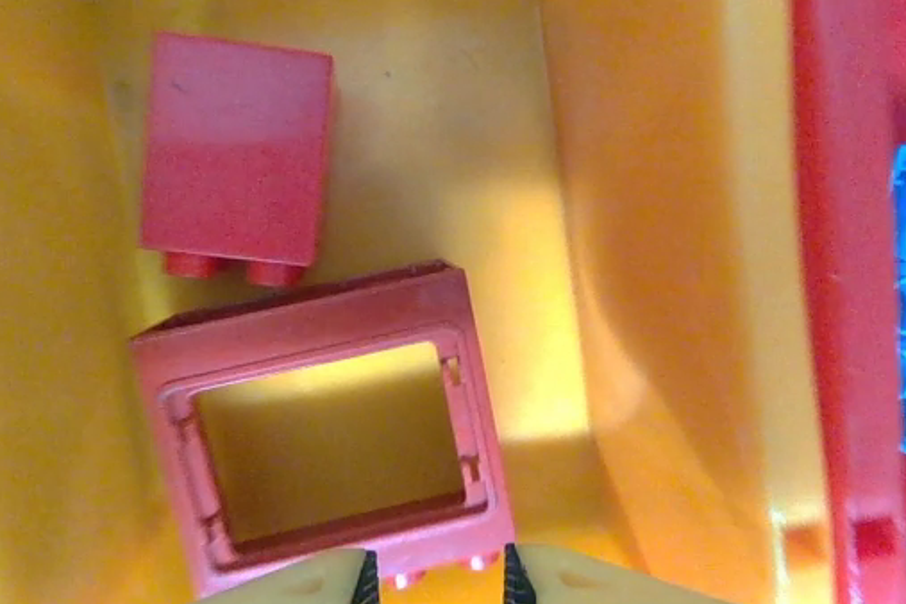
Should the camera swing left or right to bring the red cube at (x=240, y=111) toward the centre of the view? left
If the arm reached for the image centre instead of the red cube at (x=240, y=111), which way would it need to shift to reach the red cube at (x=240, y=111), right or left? left
